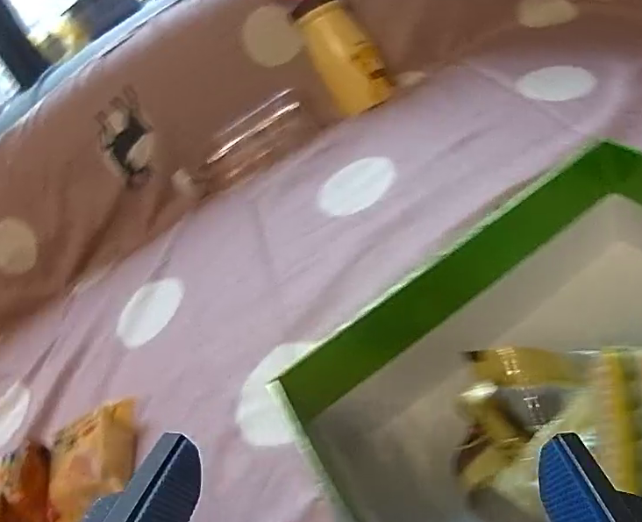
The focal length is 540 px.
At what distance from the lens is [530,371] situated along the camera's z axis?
18.1 centimetres

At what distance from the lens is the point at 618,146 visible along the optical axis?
0.720ft

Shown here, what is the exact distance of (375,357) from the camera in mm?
231

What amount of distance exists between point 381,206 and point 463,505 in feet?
0.752

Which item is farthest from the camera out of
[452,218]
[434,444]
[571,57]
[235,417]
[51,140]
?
[51,140]

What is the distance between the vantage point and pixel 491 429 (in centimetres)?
18.0

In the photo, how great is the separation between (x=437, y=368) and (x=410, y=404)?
0.074 ft

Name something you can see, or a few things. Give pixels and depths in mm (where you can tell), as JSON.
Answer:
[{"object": "clear glass", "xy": [253, 134]}, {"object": "yellow wrapper", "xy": [508, 389], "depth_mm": 180}, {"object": "yellow bottle", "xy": [341, 55], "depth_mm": 509}]

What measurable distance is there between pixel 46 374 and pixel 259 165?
0.284m

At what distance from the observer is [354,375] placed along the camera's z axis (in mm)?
232

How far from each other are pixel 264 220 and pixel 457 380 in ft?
0.803

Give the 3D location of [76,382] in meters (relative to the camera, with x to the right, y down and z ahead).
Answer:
(-0.207, 0.098, 0.414)

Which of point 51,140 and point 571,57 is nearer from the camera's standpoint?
point 571,57

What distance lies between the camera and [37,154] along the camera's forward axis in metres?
0.555

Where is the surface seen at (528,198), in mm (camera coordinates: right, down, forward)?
(91, -28, 226)

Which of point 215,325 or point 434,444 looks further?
point 215,325

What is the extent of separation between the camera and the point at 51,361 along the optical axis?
45.5 centimetres

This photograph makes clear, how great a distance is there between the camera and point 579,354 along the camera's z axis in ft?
0.688
